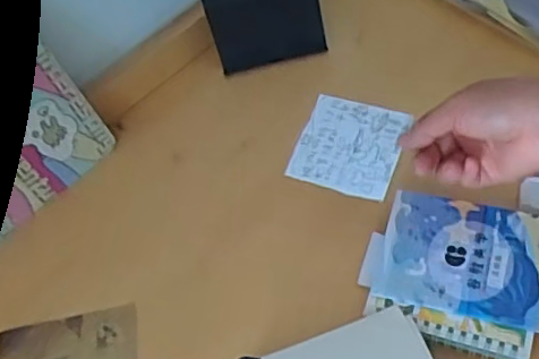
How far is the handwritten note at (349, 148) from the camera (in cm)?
46.0
